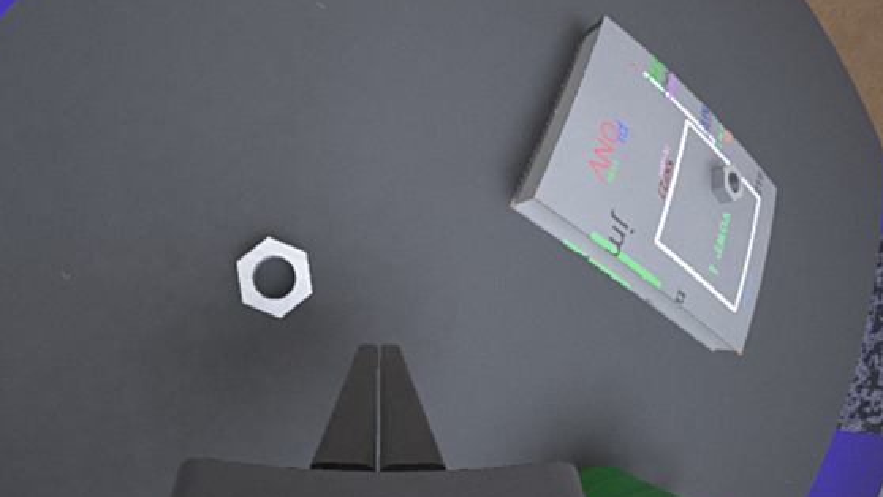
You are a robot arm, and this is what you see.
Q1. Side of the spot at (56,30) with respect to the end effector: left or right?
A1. left

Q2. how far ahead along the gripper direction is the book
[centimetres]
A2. ~7.7 cm

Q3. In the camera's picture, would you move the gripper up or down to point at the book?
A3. up

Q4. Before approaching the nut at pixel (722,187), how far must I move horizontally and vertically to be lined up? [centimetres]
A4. right 18.2 cm, up 1.8 cm

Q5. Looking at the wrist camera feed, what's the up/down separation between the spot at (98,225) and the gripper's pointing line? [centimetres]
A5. up 1.6 cm

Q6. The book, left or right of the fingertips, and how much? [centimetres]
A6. right 13.0 cm

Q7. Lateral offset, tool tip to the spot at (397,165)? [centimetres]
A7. right 0.7 cm

